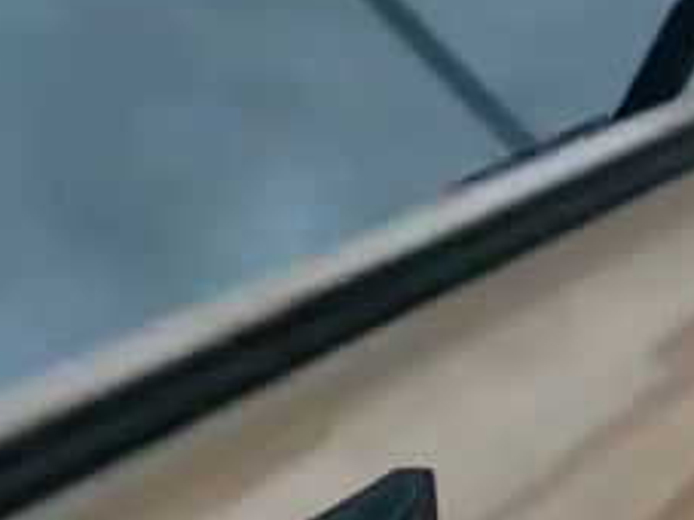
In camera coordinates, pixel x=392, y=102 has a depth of 184 centimeters.
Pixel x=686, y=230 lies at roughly 48 centimeters from the camera.
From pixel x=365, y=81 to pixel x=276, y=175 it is 30 centimeters.
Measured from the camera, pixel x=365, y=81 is 186 centimeters away.
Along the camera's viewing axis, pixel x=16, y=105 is 168 centimeters out.
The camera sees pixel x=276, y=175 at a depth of 167 centimeters.
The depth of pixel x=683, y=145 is 51 centimeters.
